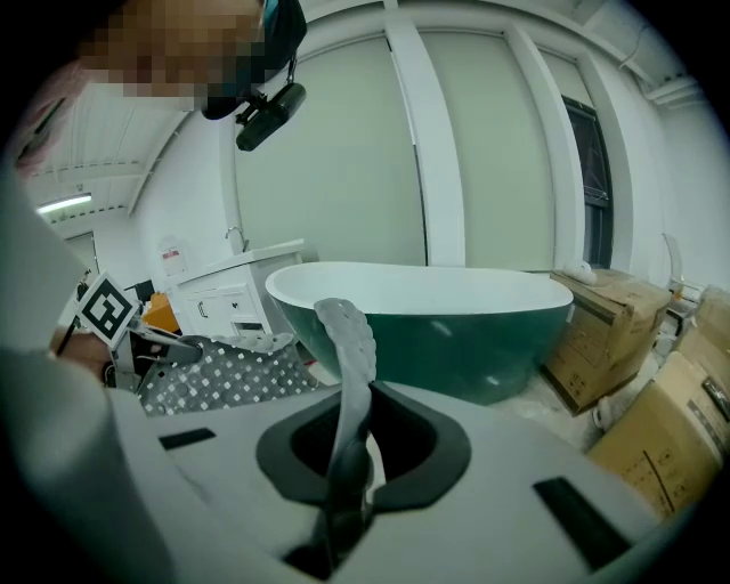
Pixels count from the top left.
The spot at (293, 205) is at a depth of 47 inches.
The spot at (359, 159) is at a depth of 40 inches.
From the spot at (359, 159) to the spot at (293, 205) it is 24 inches.
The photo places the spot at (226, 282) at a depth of 30 inches.
